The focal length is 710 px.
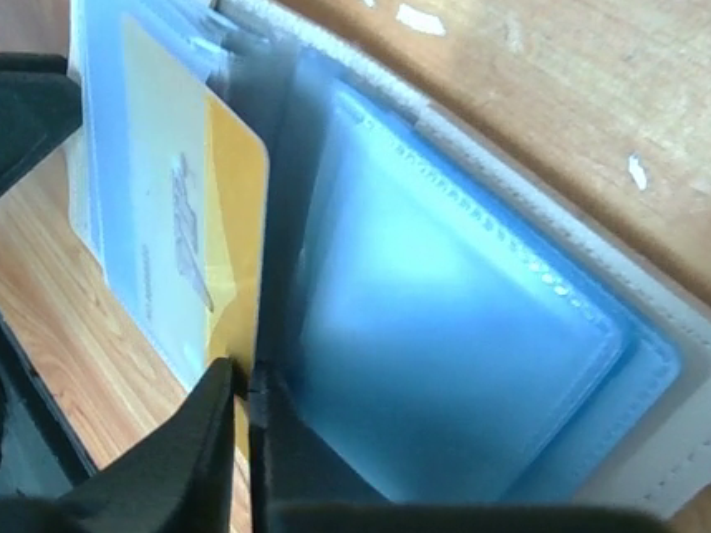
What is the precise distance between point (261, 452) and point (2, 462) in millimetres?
330

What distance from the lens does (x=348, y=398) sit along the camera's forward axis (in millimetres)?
130

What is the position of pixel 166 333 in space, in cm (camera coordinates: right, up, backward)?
(-4.7, -1.7, -17.1)

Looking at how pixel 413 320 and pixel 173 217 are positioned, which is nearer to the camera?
pixel 413 320

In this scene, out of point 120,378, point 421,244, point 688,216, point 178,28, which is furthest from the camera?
point 120,378

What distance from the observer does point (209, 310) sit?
147 millimetres

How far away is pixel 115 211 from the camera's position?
176mm

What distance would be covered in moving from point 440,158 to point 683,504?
5.6 centimetres

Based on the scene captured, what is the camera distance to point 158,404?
0.21 meters

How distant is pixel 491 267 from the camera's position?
0.10 metres

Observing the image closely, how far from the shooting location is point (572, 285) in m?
0.09

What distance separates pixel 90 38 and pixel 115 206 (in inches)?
1.59

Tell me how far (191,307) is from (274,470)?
0.08m

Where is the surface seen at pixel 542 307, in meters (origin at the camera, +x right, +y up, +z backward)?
(0.024, -0.005, -0.097)

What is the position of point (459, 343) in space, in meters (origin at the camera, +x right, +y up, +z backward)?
(0.015, -0.012, -0.109)

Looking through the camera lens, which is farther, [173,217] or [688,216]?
[173,217]

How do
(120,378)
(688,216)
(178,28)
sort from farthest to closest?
(120,378) > (178,28) > (688,216)

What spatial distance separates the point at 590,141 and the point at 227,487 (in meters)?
0.06

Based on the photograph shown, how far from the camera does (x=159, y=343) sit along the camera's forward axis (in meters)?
0.18

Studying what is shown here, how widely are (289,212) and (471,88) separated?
42 millimetres

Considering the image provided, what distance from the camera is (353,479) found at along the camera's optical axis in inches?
3.33

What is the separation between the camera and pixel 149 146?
14.9 centimetres
